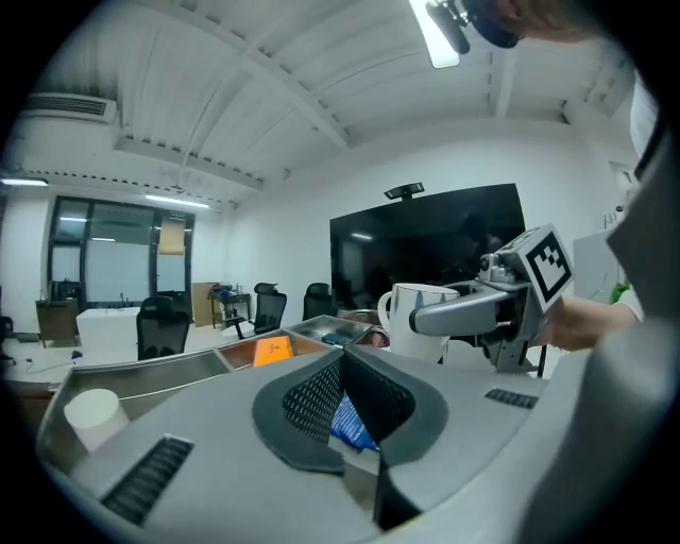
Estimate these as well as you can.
Q1. Pick the nearer of the point at (x=369, y=236) and the held cup at pixel (x=403, y=333).
A1. the held cup at pixel (x=403, y=333)

Q2. dist the point at (x=294, y=291) to the held cup at pixel (x=403, y=333)?
A2. approximately 2.04 m

Q3. please estimate depth for the point at (x=403, y=130)
A3. approximately 1.29 m

Q4. Find the depth of the point at (x=362, y=248).
A4. approximately 1.06 m

Q5. what is distance of the point at (x=294, y=291) to the camera
A5. approximately 2.05 m

Q6. What is the depth value of the point at (x=335, y=236)?
A6. approximately 1.20 m

Q7. Which one is more distant from the lens: the point at (x=260, y=193) or the point at (x=228, y=143)?
A7. the point at (x=260, y=193)

